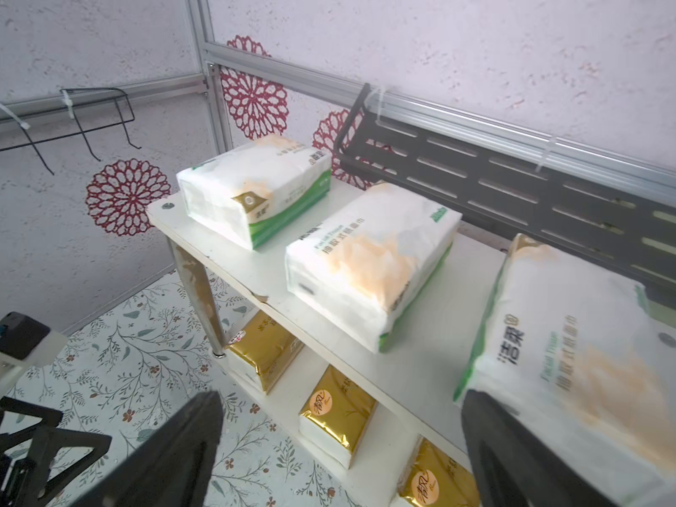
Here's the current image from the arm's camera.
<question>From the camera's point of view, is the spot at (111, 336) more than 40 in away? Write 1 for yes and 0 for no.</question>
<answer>0</answer>
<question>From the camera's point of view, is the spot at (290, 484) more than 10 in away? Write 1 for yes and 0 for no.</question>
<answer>1</answer>
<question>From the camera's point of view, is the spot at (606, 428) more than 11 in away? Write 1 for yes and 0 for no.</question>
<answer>0</answer>
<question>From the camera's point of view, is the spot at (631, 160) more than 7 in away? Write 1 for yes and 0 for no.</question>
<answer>1</answer>
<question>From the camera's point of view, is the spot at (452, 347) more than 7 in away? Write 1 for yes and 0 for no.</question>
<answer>1</answer>
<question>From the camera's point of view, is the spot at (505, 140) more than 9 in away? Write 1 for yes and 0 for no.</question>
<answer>1</answer>
